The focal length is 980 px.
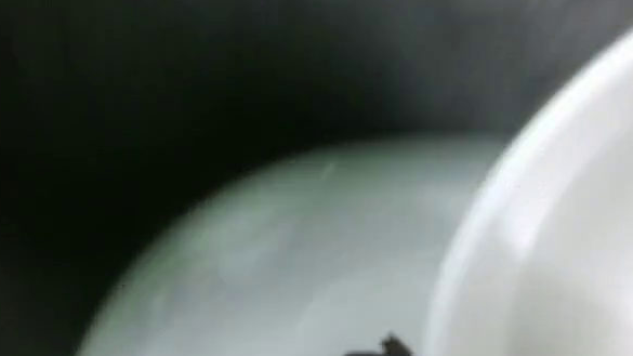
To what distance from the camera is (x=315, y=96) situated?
163 mm

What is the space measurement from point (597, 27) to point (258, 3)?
0.184 ft

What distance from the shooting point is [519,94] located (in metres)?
0.168

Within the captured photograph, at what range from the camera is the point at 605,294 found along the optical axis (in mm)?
136

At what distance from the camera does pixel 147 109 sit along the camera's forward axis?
158 millimetres

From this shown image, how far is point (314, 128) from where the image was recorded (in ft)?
0.538

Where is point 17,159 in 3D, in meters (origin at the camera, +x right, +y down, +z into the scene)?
(-0.049, -0.003, 0.156)

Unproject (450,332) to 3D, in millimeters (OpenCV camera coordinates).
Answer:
(17, 19, 126)

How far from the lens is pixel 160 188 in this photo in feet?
0.528

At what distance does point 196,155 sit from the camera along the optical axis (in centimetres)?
16.1

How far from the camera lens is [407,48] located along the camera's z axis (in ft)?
0.536

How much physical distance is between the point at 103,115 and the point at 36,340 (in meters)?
0.040

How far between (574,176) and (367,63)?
46 millimetres

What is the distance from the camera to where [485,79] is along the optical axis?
0.167m

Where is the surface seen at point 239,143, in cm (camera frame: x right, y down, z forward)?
(-1.3, -0.6, 16.2)

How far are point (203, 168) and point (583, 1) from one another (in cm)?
6.7
